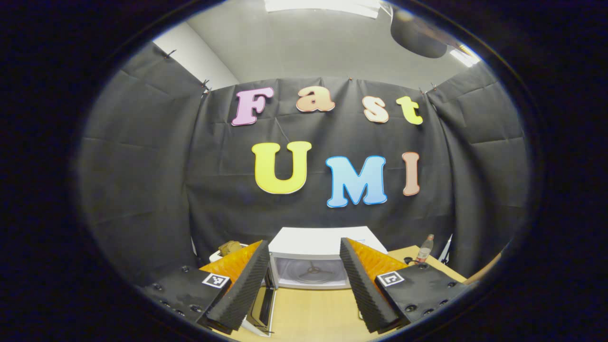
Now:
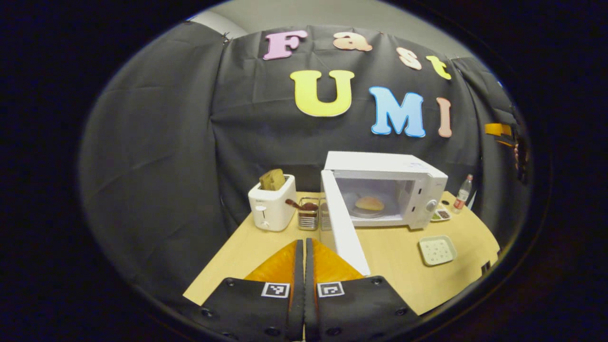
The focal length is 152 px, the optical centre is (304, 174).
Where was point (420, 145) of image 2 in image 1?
[382, 210]
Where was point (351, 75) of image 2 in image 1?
[309, 146]
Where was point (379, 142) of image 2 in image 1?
[336, 214]
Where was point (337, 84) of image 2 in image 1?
[294, 159]
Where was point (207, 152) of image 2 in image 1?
[182, 213]
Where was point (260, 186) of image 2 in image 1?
[219, 253]
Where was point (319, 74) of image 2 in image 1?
[278, 147]
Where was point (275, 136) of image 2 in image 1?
[237, 208]
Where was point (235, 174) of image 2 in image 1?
[207, 235]
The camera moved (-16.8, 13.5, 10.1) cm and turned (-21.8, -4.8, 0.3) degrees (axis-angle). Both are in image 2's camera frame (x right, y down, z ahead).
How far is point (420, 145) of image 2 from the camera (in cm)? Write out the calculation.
In image 1: (382, 210)
Lens distortion: too large to triangulate
Estimated depth ≈ 72.9 cm
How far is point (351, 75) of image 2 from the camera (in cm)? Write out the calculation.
In image 1: (309, 146)
Lens distortion: too large to triangulate
Estimated depth ≈ 65.5 cm
